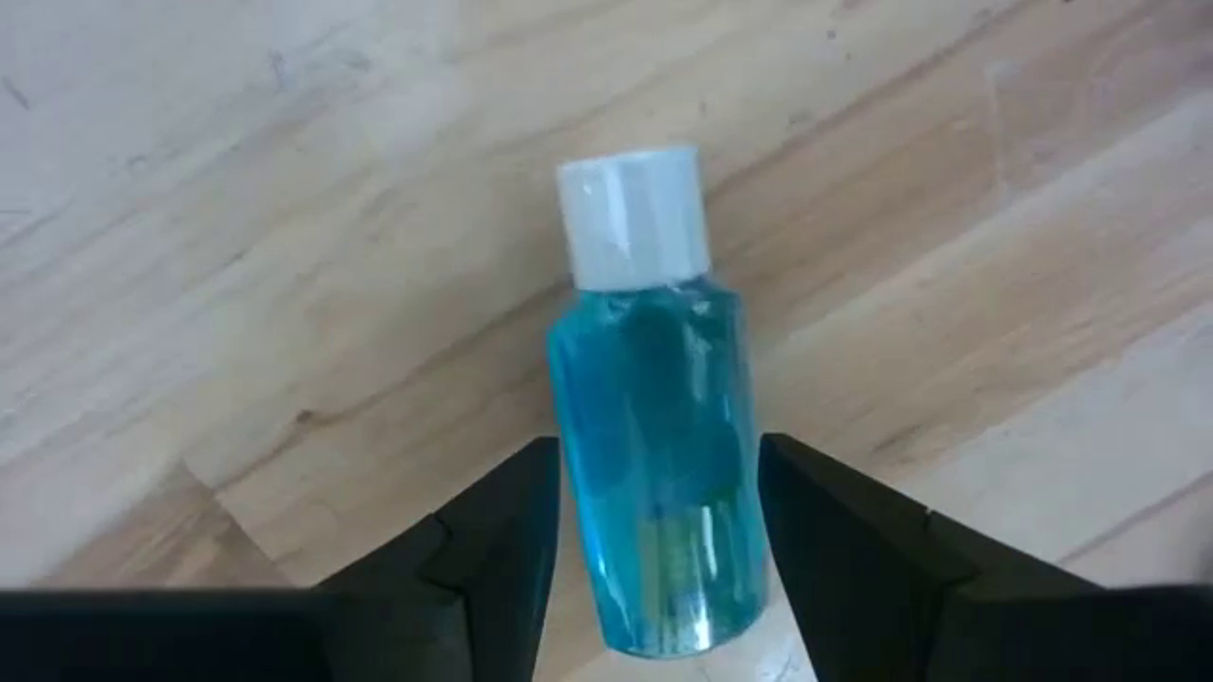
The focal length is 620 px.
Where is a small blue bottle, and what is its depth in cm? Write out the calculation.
Position in the image: (654, 436)
Opposite edges: (557, 417), (751, 392)
Size in the image = sqrt((751 - 557)**2 + (417 - 392)**2) = 196 px
Actual size ~ 3.4 cm
Distance = focal length * actual size / size in the image = 620 * 3.4 / 196 = 10.8 cm
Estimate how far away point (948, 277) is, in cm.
12.4
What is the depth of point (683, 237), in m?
0.10
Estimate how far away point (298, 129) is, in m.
0.10
